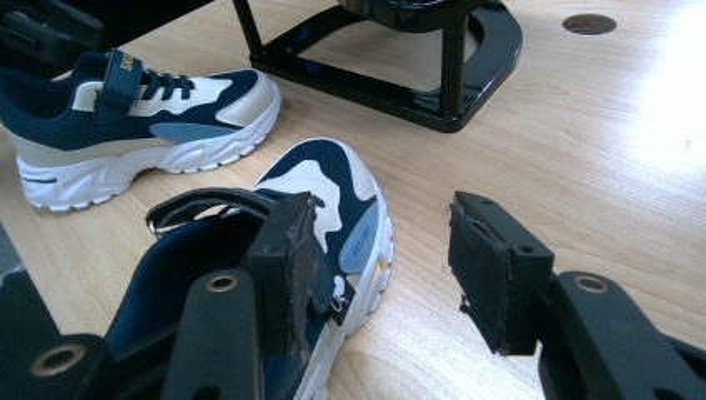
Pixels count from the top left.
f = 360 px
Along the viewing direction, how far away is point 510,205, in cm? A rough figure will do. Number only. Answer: 24
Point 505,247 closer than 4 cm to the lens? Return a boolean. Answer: false
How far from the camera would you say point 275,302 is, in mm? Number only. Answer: 74
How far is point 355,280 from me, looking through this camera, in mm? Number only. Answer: 171
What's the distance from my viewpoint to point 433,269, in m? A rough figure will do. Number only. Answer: 0.22
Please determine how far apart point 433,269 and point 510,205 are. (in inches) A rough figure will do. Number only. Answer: 3
